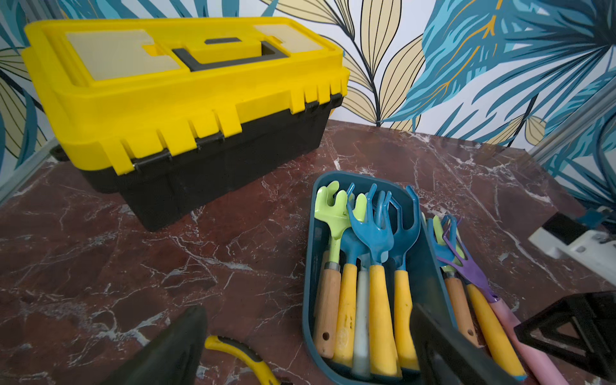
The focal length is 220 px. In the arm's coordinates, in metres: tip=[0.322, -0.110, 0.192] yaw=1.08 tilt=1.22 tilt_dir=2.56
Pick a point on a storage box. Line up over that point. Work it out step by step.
Storage box: pixel (428, 292)
Spot straight below the gripper: (267, 363)
Offset right in the image ≈ 0.186 m
Offset up in the image ≈ 0.068 m
Image right, in the arm's axes = (cos(yaw), sin(yaw)) = (cos(1.08), sin(1.08)) = (0.471, 0.882)
Image up, in the arm's axes = (-sin(yaw), cos(yaw)) = (-0.882, 0.471)
Move = offset right · image right + offset up · image up = 0.186 · (0.471, 0.882) + 0.068 · (-0.882, 0.471) = (0.028, 0.196) m
New position = tip + move = (0.322, -0.110) + (0.028, 0.196) = (0.350, 0.086) m
Length of the move = √(0.028² + 0.196²) = 0.198 m
Lined up already (within 0.02 m)? 0.198 ≥ 0.02, so no
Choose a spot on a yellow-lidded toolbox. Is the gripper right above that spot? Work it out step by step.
Yellow-lidded toolbox: pixel (183, 105)
Spot straight below the gripper: (267, 363)
Offset right in the image ≈ -0.116 m
Offset up in the image ≈ 0.167 m
Image right, in the arm's axes = (cos(yaw), sin(yaw)) = (cos(1.08), sin(1.08)) = (0.471, 0.882)
Image up, in the arm's axes = (-sin(yaw), cos(yaw)) = (-0.882, 0.471)
Move = offset right · image right + offset up · image up = -0.116 · (0.471, 0.882) + 0.167 · (-0.882, 0.471) = (-0.202, -0.024) m
New position = tip + move = (0.322, -0.110) + (-0.202, -0.024) = (0.120, -0.134) m
Length of the move = √((-0.202)² + (-0.024)²) = 0.203 m
Lined up (within 0.02 m)? 0.203 ≥ 0.02, so no
